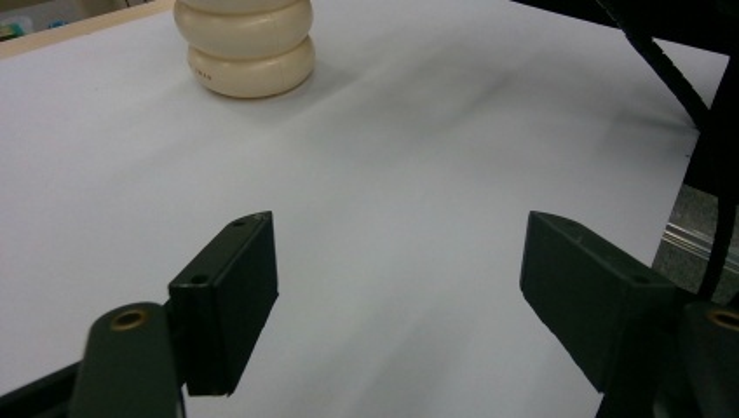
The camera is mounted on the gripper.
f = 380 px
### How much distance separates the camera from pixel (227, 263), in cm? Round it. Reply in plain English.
Looking through the camera, pixel (227, 263) is about 7 cm away.

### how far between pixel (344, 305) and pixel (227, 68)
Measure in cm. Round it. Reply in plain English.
The distance separating pixel (344, 305) and pixel (227, 68) is roughly 20 cm.

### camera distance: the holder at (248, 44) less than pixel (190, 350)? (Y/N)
N

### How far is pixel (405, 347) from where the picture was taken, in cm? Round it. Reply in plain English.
From the lens, pixel (405, 347) is about 18 cm away.

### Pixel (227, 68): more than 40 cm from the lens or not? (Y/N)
N

